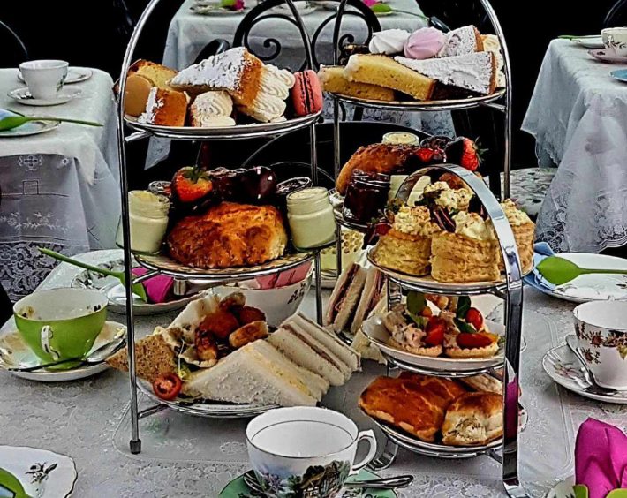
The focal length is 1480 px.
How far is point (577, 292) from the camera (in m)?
1.679
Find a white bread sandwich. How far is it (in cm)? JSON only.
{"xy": [256, 379], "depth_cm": 140.3}
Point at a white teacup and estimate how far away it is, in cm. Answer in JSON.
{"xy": [305, 451], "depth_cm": 125.1}
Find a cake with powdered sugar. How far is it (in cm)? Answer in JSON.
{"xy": [459, 71], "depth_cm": 147.9}
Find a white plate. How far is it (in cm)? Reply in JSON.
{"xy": [427, 361], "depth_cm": 136.1}
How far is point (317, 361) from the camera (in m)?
1.462
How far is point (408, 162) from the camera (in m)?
1.501
